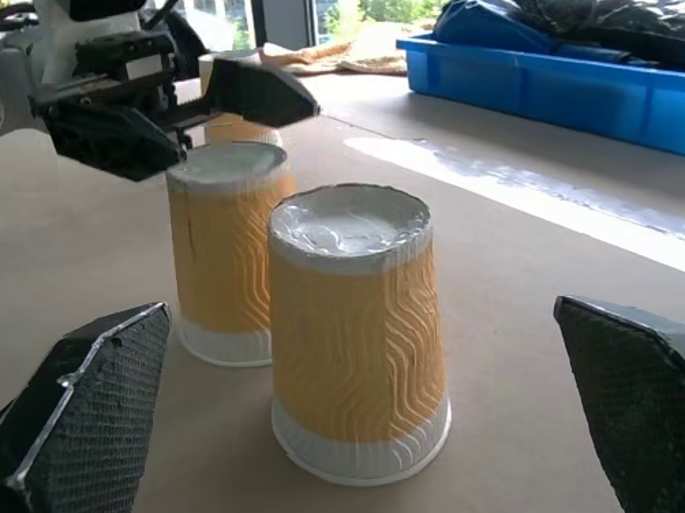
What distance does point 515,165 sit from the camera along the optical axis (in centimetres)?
45.5

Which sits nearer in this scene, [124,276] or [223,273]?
[223,273]

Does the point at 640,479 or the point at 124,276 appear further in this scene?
the point at 124,276

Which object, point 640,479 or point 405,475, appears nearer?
point 640,479

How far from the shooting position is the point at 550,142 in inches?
19.68

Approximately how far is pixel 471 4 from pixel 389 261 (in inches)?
18.73

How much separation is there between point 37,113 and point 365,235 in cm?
14.8

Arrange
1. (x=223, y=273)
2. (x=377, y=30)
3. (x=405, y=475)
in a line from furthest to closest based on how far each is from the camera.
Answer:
(x=377, y=30), (x=223, y=273), (x=405, y=475)

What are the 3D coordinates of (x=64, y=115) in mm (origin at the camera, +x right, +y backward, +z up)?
(-114, -215, 58)

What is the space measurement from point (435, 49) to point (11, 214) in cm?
44.2

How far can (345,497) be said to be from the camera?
18.7cm

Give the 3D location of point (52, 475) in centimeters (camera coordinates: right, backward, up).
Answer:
(-3.3, -6.0, -2.5)

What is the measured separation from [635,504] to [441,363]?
12.1 cm

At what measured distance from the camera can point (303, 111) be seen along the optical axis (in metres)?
0.25

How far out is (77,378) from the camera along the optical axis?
0.222 feet

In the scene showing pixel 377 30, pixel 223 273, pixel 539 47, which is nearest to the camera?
pixel 223 273

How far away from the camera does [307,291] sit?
6.84 inches

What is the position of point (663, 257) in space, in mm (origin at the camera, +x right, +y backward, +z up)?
(181, -312, 0)

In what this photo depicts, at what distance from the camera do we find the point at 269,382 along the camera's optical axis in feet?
0.79

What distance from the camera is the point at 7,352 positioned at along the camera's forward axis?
0.27m

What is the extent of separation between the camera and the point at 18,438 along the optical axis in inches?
2.36

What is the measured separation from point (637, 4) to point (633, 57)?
0.142ft

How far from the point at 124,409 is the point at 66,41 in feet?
0.72
